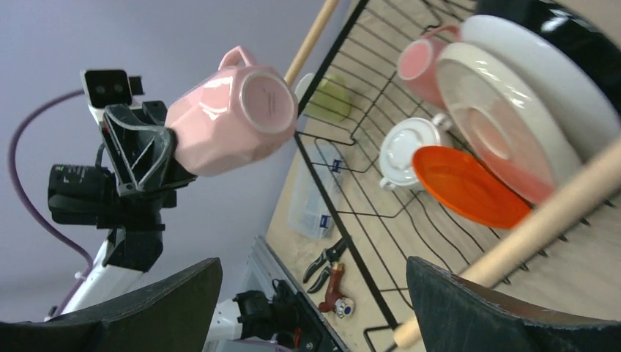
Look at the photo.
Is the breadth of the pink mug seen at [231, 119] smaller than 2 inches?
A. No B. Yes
A
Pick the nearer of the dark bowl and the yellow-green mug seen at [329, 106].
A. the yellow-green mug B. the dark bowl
B
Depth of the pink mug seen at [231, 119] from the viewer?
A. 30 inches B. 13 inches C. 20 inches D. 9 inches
D
